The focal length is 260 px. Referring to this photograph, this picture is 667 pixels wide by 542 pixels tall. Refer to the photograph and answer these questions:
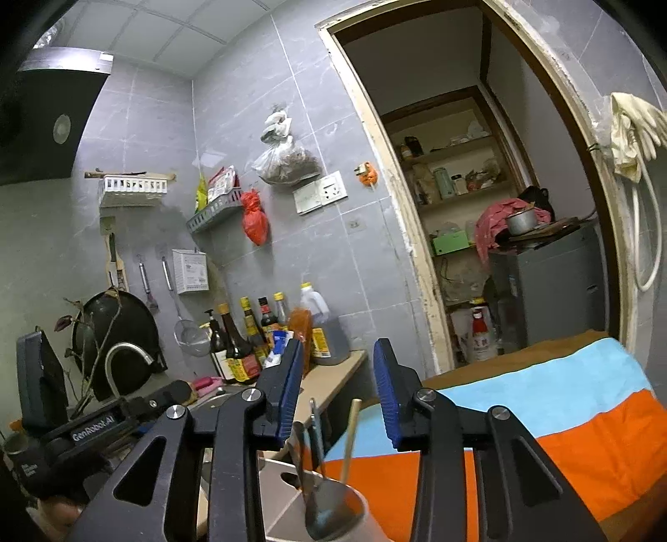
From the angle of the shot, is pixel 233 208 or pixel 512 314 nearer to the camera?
pixel 233 208

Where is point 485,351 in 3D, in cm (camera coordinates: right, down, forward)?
(96.9, 45.2, 140.3)

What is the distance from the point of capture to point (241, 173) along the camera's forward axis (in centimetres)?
87.6

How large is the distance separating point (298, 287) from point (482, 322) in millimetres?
1223

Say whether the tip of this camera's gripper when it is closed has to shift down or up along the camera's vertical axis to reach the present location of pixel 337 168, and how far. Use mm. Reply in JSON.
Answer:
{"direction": "up", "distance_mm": 375}

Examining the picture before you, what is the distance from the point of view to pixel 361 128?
67.1cm

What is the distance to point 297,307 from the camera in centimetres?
80.3

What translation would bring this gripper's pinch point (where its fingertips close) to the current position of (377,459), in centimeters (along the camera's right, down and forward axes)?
(5.5, 20.3, 15.1)

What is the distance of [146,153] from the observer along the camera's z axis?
0.73m

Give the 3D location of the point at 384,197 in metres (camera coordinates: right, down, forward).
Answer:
(0.140, -0.234, 0.686)

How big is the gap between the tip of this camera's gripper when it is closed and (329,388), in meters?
0.51

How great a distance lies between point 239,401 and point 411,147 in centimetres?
211.0

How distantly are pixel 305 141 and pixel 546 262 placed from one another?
1.03 m

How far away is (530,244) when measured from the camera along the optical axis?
886 mm

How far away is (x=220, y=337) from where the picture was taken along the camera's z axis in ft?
2.57

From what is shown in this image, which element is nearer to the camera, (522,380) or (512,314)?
(522,380)

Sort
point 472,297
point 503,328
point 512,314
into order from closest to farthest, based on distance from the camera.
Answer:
1. point 512,314
2. point 503,328
3. point 472,297

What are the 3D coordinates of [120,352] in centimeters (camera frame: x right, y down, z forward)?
(-60.6, 20.1, 51.1)

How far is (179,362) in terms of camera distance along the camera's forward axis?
731 mm

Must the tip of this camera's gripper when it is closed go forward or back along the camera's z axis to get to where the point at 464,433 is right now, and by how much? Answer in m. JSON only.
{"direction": "back", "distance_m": 0.064}

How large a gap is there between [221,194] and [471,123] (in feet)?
6.17

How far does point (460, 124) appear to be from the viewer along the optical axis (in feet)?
5.30

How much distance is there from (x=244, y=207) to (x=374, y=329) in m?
0.59

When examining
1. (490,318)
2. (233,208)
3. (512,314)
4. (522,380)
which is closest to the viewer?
(522,380)

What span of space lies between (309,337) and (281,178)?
0.48 m

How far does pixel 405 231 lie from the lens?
27.00 inches

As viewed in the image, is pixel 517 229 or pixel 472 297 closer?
pixel 517 229
